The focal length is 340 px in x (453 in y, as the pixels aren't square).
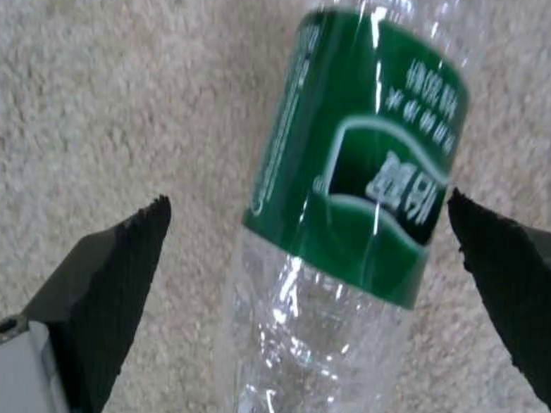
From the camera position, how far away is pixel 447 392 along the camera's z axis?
5.39 inches

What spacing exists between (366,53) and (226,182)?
2.99 inches

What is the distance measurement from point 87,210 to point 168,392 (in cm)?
6.8

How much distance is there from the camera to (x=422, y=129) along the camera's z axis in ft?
0.30

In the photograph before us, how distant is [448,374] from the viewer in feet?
0.45

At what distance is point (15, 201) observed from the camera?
0.15m

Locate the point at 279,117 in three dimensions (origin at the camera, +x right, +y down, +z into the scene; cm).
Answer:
(0.1, -2.0, 10.5)

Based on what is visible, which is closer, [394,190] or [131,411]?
[394,190]

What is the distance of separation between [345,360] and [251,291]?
0.03m

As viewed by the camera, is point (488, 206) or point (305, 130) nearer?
point (305, 130)

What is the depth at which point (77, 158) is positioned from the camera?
0.491 ft

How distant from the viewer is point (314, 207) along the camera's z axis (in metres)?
0.09

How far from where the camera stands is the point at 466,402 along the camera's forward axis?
136mm

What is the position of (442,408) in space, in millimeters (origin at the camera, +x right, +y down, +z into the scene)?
(68, 62, 137)

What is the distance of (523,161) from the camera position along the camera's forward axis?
0.465 feet

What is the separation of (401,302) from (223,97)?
3.79 inches
